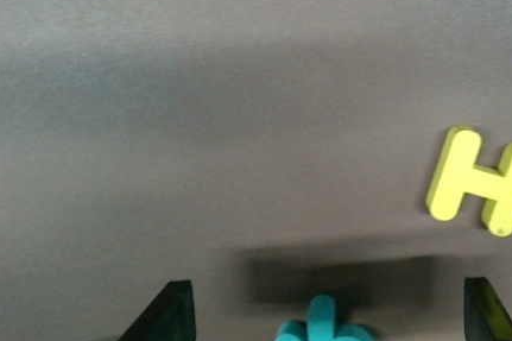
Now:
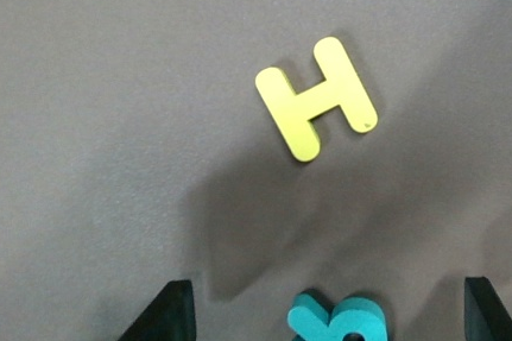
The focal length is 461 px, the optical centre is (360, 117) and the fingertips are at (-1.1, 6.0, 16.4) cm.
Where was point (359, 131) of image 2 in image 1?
[490, 230]
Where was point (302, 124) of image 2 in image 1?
[456, 191]
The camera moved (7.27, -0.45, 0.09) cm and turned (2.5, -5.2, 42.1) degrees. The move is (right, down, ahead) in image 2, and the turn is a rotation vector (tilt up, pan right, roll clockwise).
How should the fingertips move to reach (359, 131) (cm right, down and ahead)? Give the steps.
Match in image 1: (490, 230)
Lens distortion: small
Without the rotation = (490, 230) rotated by (-2.5, 5.2, -42.1) degrees = (586, 117)
Shift in x = 586 - 359 = 227 px
Pixels from centre = 586 - 360 = 226 px
Depth = (focal length * move right - pixels from centre * move ahead) / shift = (461 * 7.27 - 226 * 0.09) / 227 = (3351.47 - 20.34) / 227 = 3331.13 / 227 = 14.7 cm
Right of the camera = (x - centre x) * depth / focal length = (359 - 360) * 14.7 / 461 = 0.0 cm
Down from the camera = (y - centre y) * depth / focal length = (131 - 117) * 14.7 / 461 = 0.4 cm
From the fingertips = (right, down, depth) - fingertips = (0.0, 0.4, 14.7) - (-1.1, 6.0, 16.4) = (1.1, -5.6, -1.7) cm
Between the fingers? no
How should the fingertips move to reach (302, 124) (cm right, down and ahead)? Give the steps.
Match in image 1: (456, 191)
Lens distortion: small
Without the rotation = (456, 191) rotated by (-2.5, 5.2, -42.1) degrees = (531, 111)
Shift in x = 531 - 302 = 229 px
Pixels from centre = 531 - 360 = 171 px
Depth = (focal length * move right - pixels from centre * move ahead) / shift = (461 * 7.27 - 171 * 0.09) / 229 = (3351.47 - 15.39) / 229 = 3336.08 / 229 = 14.6 cm
Right of the camera = (x - centre x) * depth / focal length = (302 - 360) * 14.6 / 461 = -1.8 cm
Down from the camera = (y - centre y) * depth / focal length = (124 - 117) * 14.6 / 461 = 0.2 cm
From the fingertips = (right, down, depth) - fingertips = (-1.8, 0.2, 14.6) - (-1.1, 6.0, 16.4) = (-0.7, -5.8, -1.8) cm
Between the fingers? no
